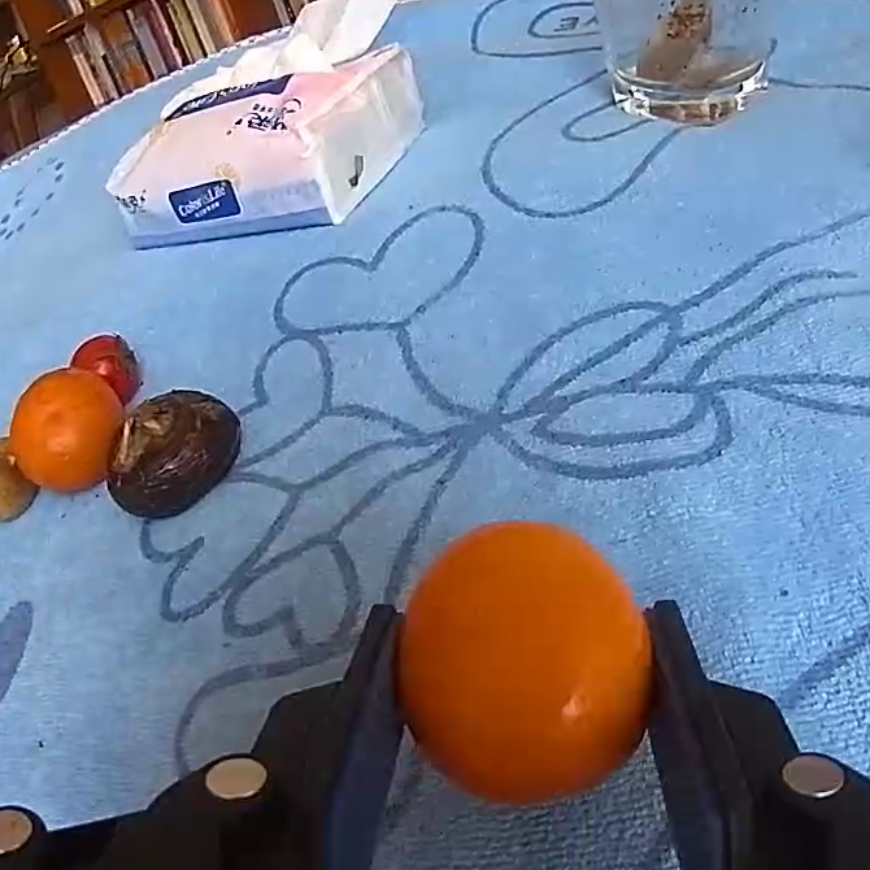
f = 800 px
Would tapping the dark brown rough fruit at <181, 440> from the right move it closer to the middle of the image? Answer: no
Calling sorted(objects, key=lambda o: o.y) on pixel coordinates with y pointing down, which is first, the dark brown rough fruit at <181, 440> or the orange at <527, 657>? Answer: the dark brown rough fruit
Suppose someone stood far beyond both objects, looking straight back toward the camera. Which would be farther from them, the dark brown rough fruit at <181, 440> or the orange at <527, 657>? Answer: the orange
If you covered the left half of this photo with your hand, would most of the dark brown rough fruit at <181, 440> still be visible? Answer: no
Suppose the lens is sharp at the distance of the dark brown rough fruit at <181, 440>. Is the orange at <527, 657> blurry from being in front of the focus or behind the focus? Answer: in front of the focus
